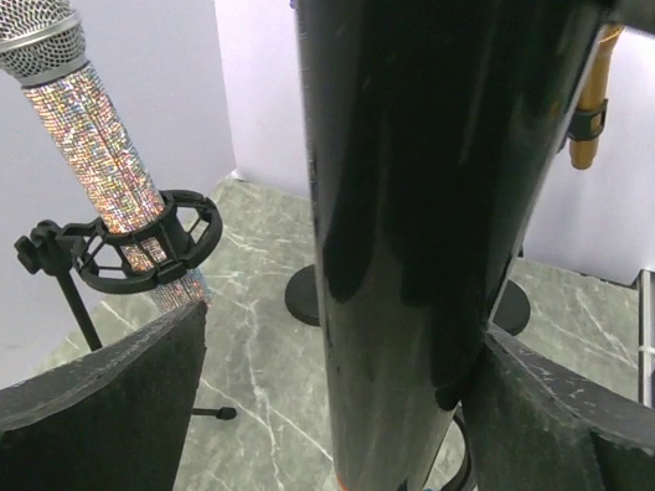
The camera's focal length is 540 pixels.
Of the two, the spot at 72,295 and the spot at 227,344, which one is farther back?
the spot at 227,344
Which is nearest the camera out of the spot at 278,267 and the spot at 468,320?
the spot at 468,320
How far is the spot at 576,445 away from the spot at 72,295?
around 16.6 inches
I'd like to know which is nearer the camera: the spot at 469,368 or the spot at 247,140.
the spot at 469,368
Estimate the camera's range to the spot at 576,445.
around 2.6 inches
